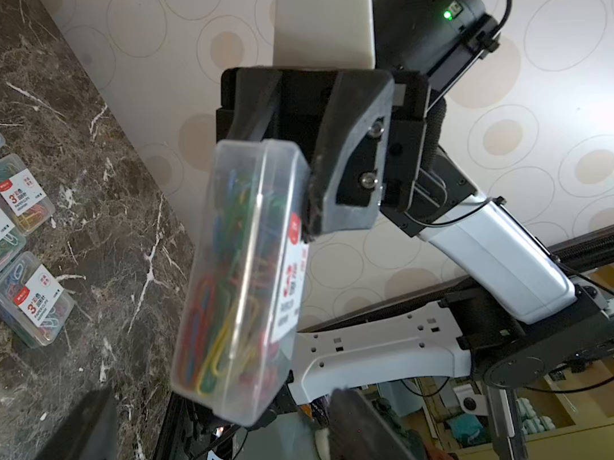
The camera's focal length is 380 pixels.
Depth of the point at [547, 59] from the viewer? 657 millimeters
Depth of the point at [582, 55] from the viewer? 658 millimeters
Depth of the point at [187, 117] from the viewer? 647 millimeters
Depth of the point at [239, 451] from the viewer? 581 millimeters
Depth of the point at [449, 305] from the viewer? 493 millimeters
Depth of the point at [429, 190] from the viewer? 332 millimeters
